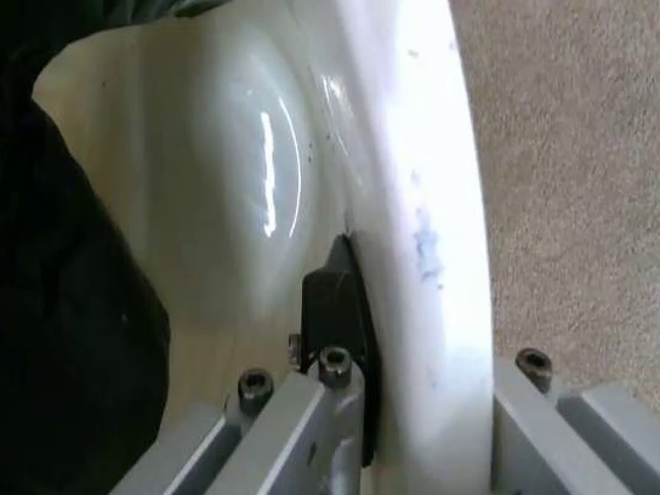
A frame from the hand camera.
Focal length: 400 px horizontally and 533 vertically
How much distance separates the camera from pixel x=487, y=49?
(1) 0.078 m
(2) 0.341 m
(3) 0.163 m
2

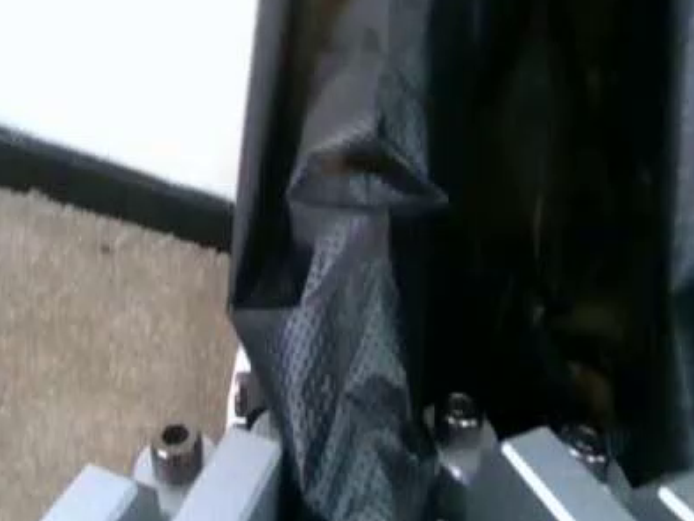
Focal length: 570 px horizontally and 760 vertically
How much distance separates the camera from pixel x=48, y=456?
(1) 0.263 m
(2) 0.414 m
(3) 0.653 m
2

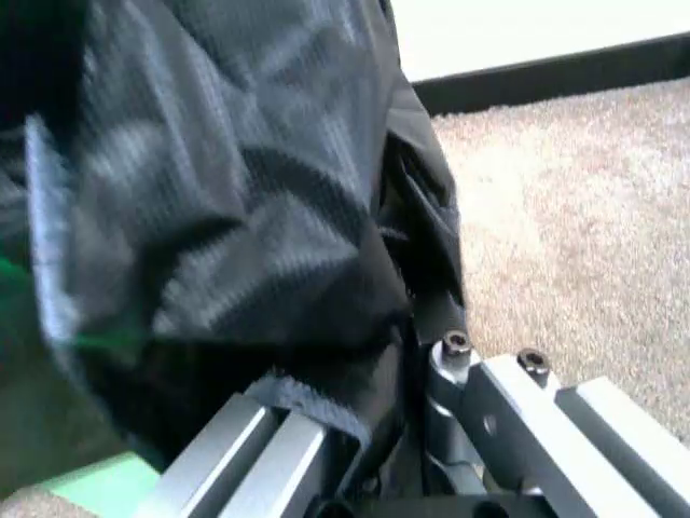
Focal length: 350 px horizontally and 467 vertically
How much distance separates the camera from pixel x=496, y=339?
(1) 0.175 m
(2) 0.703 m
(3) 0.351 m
3

